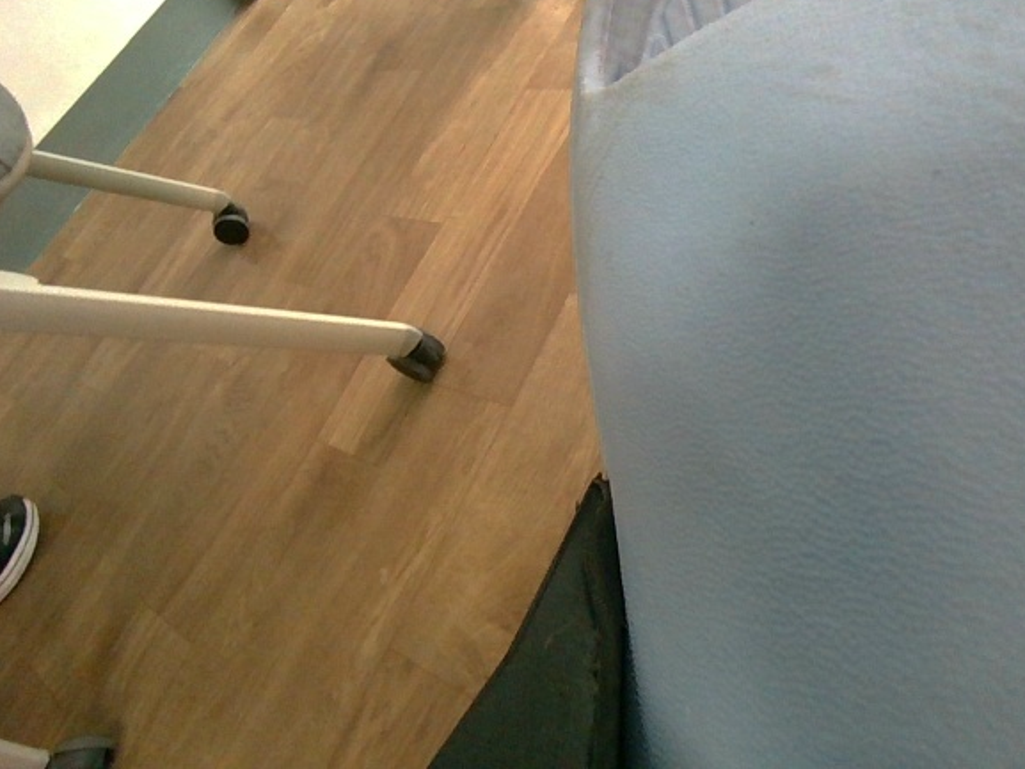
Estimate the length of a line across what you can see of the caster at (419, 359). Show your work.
Physical size ~ 4.7 cm
Endpoints: (405, 373), (438, 341)
Size in pixels = sqrt((438 - 405)**2 + (373 - 341)**2) = 46 px
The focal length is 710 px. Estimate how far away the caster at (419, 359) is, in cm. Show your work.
Distance = focal length * physical size / size in pixels = 710 * 4.7 / 46 = 72.5 cm
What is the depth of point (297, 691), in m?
0.653
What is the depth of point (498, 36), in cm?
108.0
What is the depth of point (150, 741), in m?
0.702
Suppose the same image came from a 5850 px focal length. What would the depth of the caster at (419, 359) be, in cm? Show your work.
Distance = focal length * physical size / size in pixels = 5850 * 4.7 / 46 = 597.7 cm
